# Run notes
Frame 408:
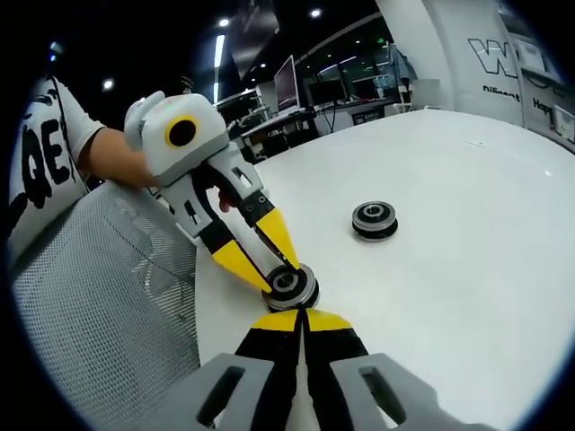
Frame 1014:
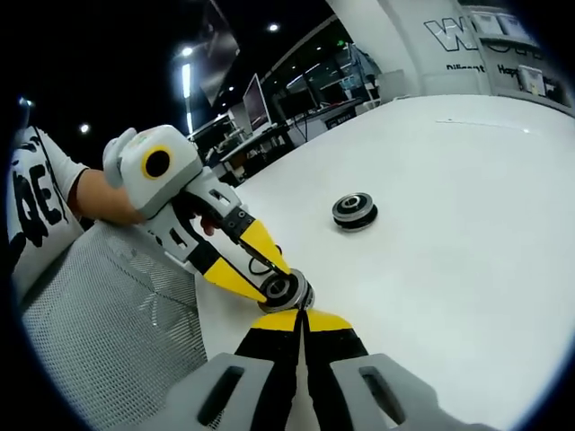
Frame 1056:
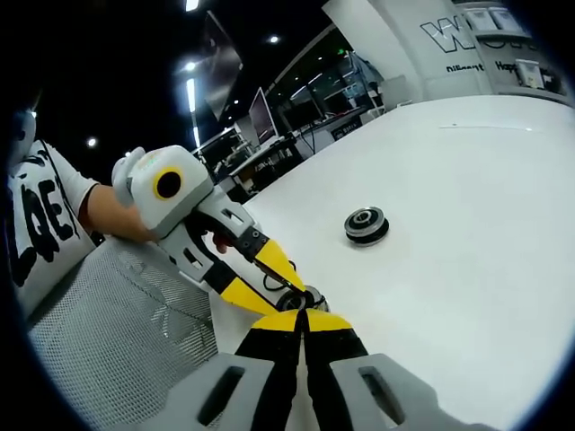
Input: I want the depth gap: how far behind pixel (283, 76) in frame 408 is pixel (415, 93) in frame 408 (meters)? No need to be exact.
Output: 0.8 meters
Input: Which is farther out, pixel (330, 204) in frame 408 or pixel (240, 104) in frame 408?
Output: Pixel (240, 104) in frame 408
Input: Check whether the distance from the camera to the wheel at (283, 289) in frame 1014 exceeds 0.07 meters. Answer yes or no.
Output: Yes
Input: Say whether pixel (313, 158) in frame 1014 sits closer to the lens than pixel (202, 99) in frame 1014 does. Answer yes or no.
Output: Yes
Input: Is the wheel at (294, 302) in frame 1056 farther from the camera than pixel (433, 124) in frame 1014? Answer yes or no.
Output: No
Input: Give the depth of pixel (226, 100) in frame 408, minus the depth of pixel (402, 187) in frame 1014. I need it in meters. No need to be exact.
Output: 3.6 meters
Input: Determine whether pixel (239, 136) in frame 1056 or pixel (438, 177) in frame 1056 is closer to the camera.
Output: Pixel (438, 177) in frame 1056
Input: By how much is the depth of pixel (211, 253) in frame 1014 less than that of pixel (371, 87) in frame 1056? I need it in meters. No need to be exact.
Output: 1.7 meters
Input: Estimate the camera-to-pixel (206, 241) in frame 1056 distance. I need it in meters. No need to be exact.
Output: 0.5 meters
